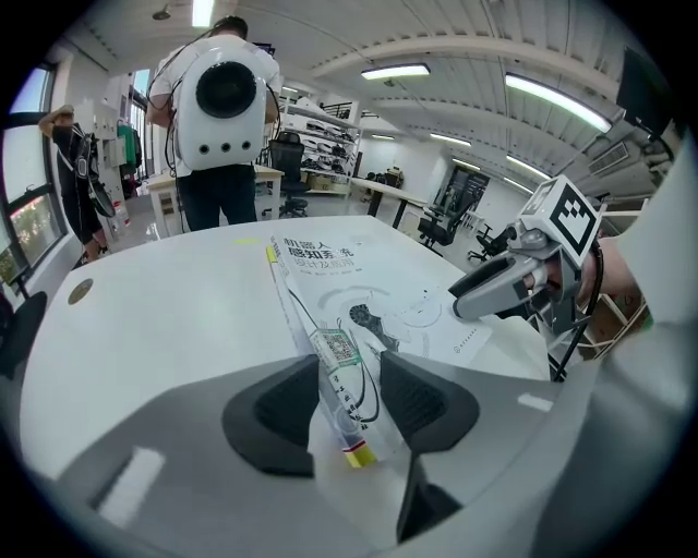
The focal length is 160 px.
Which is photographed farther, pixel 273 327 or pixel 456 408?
pixel 273 327

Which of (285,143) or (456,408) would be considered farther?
(285,143)

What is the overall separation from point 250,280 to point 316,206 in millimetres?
3433

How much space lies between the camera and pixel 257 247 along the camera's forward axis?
0.238 m

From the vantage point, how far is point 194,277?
0.511 ft

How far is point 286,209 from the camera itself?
2.291m

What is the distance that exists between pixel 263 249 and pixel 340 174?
431.2cm

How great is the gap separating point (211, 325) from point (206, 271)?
85mm

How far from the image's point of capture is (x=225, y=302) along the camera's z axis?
0.144 metres

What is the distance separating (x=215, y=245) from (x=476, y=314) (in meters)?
0.351

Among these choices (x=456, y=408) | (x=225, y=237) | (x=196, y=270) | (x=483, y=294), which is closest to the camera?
(x=456, y=408)

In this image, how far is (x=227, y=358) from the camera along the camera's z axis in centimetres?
10.5

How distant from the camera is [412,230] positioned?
165.0cm

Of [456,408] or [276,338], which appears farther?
[276,338]

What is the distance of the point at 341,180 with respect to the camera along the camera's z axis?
3.984 meters

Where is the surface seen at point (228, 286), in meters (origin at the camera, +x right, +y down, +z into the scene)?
(-0.132, 0.012, 0.162)

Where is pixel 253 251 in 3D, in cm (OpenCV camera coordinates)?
(-13.9, -3.7, 22.8)

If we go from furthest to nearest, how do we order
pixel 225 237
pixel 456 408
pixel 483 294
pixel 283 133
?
pixel 283 133 > pixel 225 237 > pixel 483 294 > pixel 456 408

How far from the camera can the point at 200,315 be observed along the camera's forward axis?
0.123 meters

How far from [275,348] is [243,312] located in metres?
0.050

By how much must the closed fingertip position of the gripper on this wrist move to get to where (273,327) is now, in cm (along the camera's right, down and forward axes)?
(-7.5, -0.5, 3.1)

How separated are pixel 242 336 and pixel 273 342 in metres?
0.028

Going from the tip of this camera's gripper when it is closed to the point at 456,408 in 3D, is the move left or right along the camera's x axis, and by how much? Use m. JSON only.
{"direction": "right", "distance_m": 0.035}

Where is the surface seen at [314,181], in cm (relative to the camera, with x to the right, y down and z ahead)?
(-71.9, -220.2, 348.9)

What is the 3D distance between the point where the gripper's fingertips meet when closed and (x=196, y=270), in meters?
0.211

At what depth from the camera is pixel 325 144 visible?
3.179 meters
